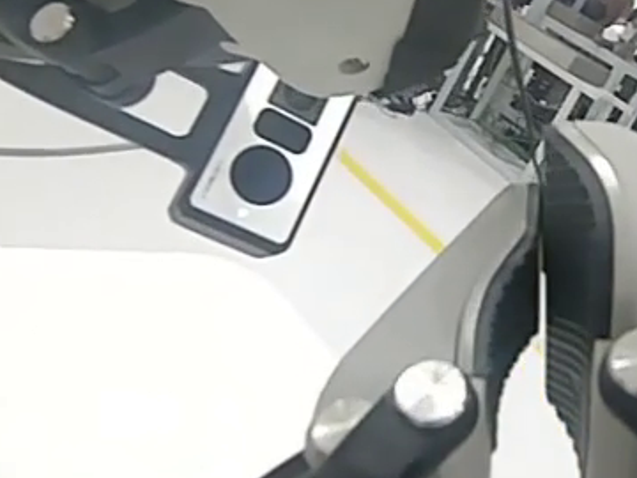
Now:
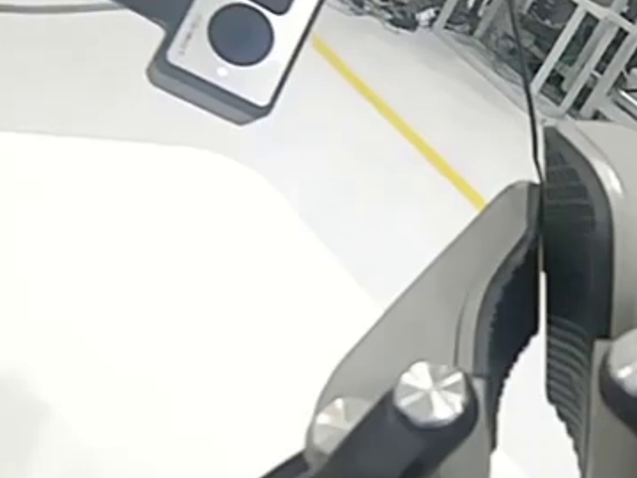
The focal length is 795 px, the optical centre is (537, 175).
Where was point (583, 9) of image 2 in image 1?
[577, 90]
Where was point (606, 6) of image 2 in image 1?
[599, 86]
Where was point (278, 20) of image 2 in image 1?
[297, 159]
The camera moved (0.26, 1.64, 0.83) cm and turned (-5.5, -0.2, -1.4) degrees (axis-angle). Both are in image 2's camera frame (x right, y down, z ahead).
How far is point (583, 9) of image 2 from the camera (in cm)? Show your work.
In image 1: (577, 90)
Lens distortion: small
Without the rotation = (577, 90) rotated by (5.5, 0.2, 1.4) degrees = (583, 13)
Parallax in y = 13 - 9 = 4 px, too small to triangulate
Estimated depth ~ 385.5 cm
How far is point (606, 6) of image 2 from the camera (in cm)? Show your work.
In image 1: (599, 86)
Lens distortion: small
Without the rotation = (599, 86) rotated by (5.5, 0.2, 1.4) degrees = (606, 9)
Parallax in y = 9 - 6 = 3 px, too small to triangulate
Estimated depth ~ 386.9 cm
